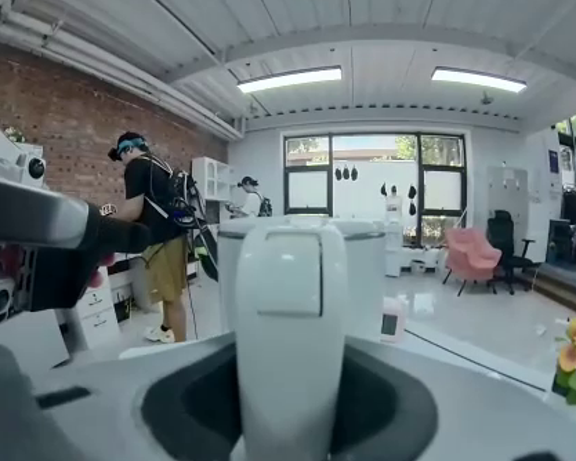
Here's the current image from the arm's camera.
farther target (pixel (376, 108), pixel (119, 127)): pixel (376, 108)
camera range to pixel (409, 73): 2.04 metres
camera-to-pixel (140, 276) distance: 2.15 metres
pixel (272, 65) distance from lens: 2.16 metres
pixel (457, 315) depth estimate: 1.68 metres
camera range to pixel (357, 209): 3.66 metres
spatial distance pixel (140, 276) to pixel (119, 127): 1.73 metres
